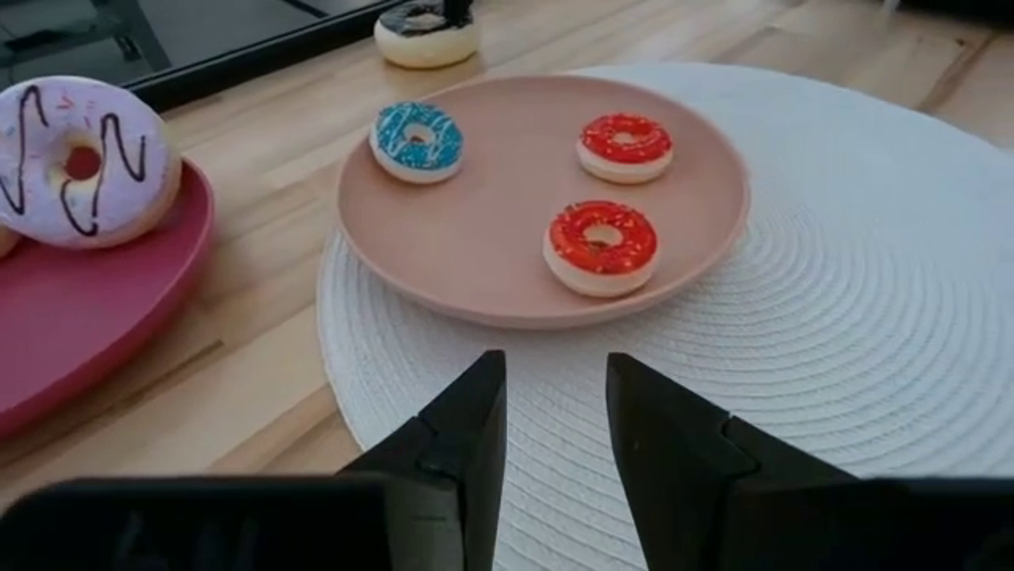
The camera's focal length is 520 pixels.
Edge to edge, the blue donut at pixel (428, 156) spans 4.7 cm.
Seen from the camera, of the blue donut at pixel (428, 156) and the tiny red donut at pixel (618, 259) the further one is the blue donut.
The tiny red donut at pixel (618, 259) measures 4.6 cm across.
